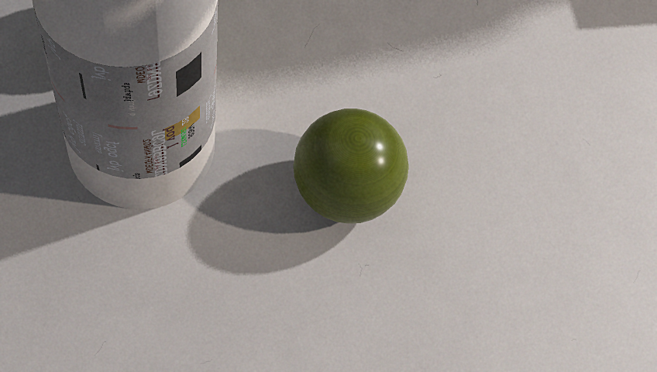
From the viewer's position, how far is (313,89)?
69.0 centimetres

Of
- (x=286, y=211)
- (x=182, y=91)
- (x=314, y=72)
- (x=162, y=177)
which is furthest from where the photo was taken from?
(x=314, y=72)

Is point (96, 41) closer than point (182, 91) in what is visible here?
Yes

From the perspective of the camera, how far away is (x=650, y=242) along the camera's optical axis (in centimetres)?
66.6

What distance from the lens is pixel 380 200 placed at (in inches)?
23.95

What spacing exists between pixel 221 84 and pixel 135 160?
0.12 m

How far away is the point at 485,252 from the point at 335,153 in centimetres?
11.9

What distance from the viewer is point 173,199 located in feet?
2.10

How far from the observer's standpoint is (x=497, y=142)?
2.252ft

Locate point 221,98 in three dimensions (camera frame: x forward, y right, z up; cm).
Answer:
(68.0, -6.7, 5.4)

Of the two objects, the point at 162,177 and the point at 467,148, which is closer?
the point at 162,177

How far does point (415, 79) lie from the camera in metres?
0.70

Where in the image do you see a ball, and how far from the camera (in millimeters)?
(351, 166), 597 millimeters

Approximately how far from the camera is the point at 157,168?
23.58 inches

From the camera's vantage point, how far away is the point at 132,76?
1.675 feet

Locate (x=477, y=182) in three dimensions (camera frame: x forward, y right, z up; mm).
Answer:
(672, 92, 2)

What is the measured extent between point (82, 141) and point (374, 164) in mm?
159

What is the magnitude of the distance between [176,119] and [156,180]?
0.06m
